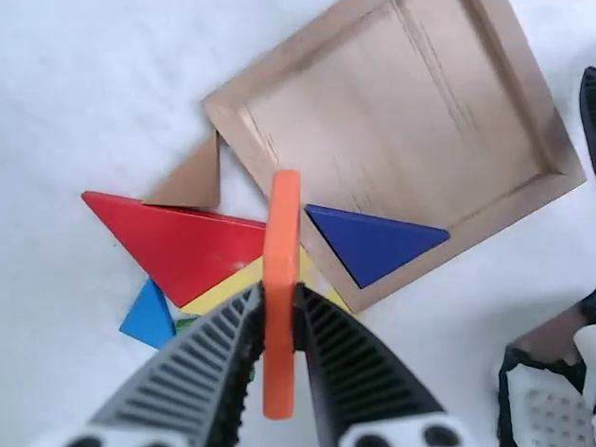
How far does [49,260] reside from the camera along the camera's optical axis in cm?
21.4

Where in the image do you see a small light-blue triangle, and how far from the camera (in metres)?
(148, 317), 0.213 metres

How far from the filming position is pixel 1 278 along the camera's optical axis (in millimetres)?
218

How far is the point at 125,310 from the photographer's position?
0.223 meters

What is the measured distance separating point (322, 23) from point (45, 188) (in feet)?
0.479

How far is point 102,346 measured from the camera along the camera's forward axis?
9.10 inches

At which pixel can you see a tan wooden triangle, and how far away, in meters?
[191,176], 0.192 meters

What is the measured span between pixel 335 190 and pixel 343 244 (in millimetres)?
26

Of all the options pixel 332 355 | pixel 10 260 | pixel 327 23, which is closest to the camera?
pixel 332 355

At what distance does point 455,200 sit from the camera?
20.0 centimetres

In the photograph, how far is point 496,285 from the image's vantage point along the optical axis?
215mm

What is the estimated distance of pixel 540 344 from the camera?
22.3 centimetres

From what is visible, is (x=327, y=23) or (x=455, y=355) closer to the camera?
(x=327, y=23)

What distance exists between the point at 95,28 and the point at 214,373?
0.156 m

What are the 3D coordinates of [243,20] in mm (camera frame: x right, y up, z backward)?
(-22, 82, -174)

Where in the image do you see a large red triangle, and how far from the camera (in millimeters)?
(184, 237), 199 millimeters

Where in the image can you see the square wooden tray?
(400, 110)

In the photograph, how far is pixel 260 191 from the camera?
0.200m

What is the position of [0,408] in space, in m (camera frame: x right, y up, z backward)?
(-0.175, -0.109, -0.249)

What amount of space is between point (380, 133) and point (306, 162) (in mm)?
35

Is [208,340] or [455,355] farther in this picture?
[455,355]
